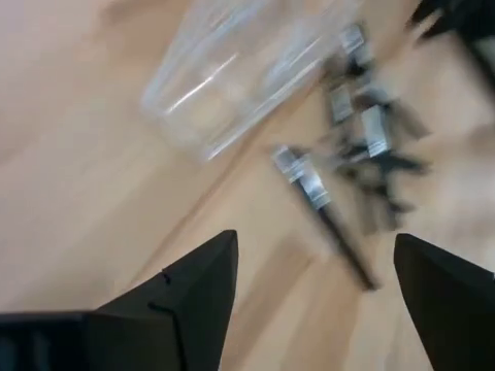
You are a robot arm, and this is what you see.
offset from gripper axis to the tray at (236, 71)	4.8 cm left / 5.3 cm up
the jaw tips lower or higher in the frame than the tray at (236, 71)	lower
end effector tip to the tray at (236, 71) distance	16.7 cm
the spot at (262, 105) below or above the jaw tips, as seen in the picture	above
